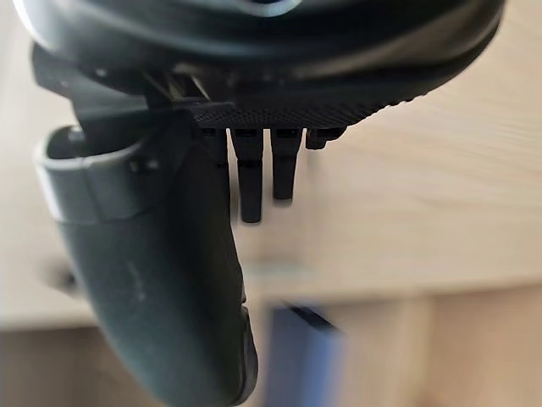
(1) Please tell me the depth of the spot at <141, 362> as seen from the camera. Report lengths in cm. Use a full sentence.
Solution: Measured from the camera, the spot at <141, 362> is 6 cm away.
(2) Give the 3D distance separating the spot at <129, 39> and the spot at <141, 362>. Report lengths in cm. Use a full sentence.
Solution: Between the spot at <129, 39> and the spot at <141, 362>, the distance is 7 cm.
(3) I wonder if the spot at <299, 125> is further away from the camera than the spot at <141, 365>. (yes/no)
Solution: yes
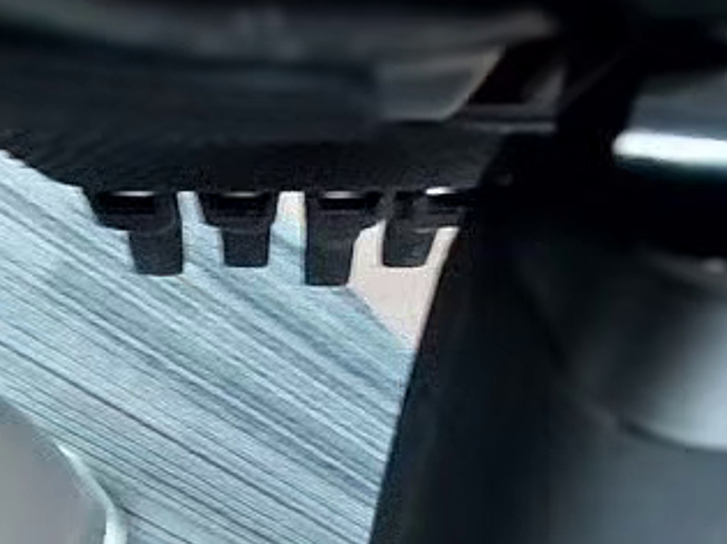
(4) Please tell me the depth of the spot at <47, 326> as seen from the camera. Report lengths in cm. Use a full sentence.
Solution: Measured from the camera, the spot at <47, 326> is 47 cm away.
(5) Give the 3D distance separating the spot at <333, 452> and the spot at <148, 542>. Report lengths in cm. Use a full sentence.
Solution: Between the spot at <333, 452> and the spot at <148, 542>, the distance is 17 cm.
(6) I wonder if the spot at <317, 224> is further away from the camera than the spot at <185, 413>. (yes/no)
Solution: no
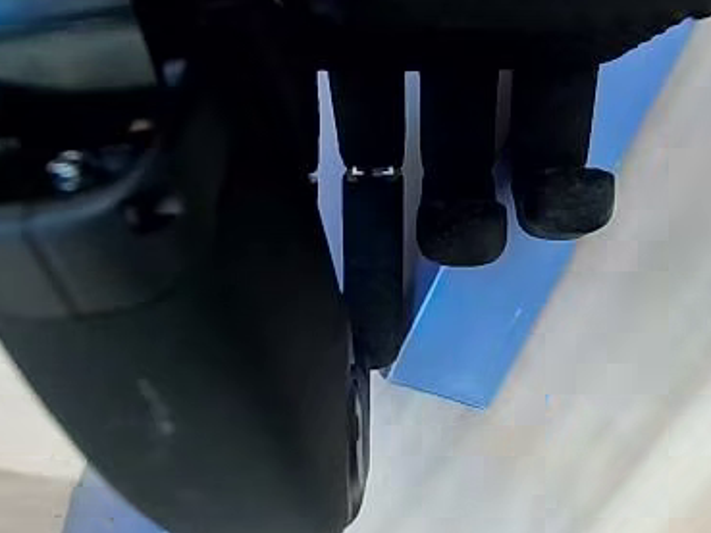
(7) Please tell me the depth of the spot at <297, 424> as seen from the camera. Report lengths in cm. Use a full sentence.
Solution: Measured from the camera, the spot at <297, 424> is 8 cm away.
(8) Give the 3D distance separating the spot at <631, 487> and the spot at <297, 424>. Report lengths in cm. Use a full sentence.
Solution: Between the spot at <631, 487> and the spot at <297, 424>, the distance is 8 cm.
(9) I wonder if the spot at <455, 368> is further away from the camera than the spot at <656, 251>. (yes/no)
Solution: yes
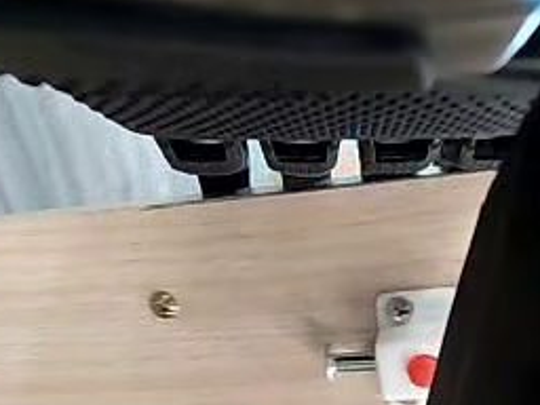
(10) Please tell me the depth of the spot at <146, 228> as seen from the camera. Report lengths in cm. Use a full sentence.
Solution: Measured from the camera, the spot at <146, 228> is 21 cm away.
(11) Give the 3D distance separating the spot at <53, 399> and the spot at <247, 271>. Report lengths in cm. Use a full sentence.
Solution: Between the spot at <53, 399> and the spot at <247, 271>, the distance is 9 cm.
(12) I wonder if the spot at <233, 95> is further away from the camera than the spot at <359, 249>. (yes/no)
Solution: no
